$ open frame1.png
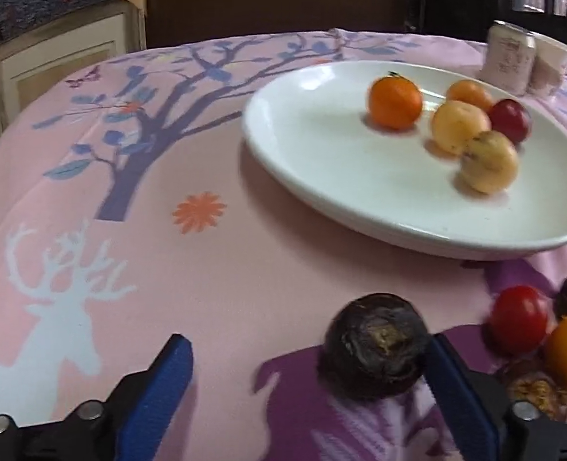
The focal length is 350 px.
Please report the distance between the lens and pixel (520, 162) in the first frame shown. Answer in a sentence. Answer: Its depth is about 22.9 centimetres.
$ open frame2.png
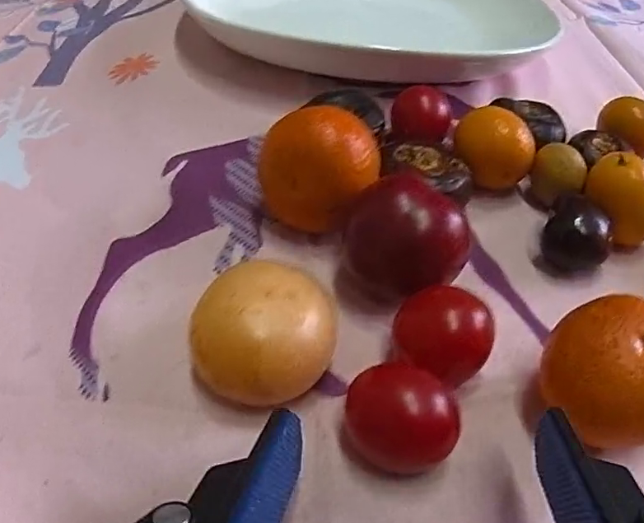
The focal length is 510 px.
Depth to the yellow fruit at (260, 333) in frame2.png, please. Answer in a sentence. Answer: Its depth is about 13.2 centimetres.
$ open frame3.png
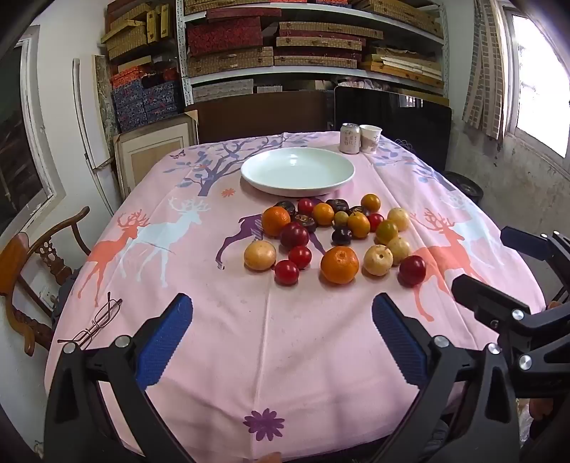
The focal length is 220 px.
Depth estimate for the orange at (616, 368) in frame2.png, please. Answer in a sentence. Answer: Its depth is about 11.9 centimetres.
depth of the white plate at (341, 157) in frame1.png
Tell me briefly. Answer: Estimated at 23.1 centimetres.
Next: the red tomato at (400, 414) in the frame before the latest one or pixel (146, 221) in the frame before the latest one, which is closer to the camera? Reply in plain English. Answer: Should be the red tomato at (400, 414) in the frame before the latest one.
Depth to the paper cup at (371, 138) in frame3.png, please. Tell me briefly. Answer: 59.0 centimetres or so.
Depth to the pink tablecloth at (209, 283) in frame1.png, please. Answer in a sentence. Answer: The depth is 16.8 centimetres.
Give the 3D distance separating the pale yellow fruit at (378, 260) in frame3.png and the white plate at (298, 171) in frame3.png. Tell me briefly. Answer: Looks like 32.6 centimetres.
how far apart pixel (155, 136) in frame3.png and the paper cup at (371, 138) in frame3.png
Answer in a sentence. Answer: I'd say 127.9 centimetres.
